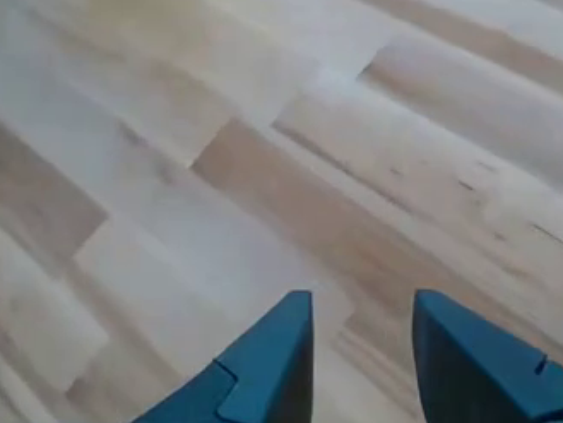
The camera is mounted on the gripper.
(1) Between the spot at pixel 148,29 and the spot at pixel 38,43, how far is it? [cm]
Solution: 7.9 centimetres
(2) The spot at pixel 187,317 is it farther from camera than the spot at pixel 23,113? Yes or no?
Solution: no
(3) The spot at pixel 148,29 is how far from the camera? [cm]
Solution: 34.9 centimetres
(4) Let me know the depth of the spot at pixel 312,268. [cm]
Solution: 25.9 centimetres
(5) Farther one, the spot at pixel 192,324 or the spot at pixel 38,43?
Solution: the spot at pixel 38,43
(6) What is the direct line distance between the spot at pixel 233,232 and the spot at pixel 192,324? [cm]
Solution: 4.9 centimetres
